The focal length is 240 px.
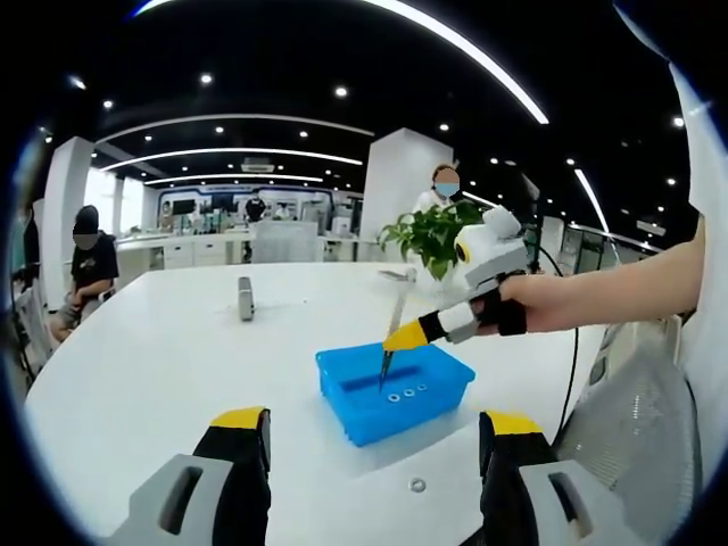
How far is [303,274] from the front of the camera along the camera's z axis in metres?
0.888

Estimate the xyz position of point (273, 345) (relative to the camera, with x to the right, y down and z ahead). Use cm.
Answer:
(-17.9, 8.5, 38.3)

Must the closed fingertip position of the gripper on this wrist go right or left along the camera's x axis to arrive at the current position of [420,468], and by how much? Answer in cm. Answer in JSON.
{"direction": "right", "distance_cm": 3.9}

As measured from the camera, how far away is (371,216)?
3408 mm

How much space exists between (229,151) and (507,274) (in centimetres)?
533.3

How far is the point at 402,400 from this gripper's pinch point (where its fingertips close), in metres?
0.189

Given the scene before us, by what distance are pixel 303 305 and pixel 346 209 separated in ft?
14.481

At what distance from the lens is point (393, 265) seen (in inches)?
51.19

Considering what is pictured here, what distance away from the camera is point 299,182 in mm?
4473

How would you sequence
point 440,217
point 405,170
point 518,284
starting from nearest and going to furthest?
point 518,284 → point 440,217 → point 405,170

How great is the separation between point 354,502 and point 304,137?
4.726m

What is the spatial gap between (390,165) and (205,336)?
326.8 cm

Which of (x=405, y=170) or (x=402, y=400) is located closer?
(x=402, y=400)

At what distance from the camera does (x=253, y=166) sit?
13.043 feet

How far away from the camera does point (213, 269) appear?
854 mm

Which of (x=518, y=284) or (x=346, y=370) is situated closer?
(x=518, y=284)

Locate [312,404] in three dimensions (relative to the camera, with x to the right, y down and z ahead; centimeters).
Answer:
(-7.9, 13.2, 26.5)

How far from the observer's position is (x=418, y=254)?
0.787 metres

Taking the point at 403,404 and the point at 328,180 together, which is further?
the point at 328,180

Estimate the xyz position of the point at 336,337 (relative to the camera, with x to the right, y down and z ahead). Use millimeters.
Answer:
(-77, 78, 448)

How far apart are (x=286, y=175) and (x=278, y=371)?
16.876ft

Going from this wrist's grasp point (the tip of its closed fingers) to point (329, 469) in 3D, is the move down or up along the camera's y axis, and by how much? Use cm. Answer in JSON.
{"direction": "down", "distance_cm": 10.3}

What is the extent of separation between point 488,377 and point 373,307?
34.9cm

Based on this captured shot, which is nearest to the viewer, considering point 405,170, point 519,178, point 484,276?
point 484,276

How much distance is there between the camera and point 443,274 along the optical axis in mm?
740

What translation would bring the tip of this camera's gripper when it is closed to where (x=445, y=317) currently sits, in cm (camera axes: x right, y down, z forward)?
(6.1, -3.8, 10.5)

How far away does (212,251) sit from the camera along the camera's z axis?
203.0 centimetres
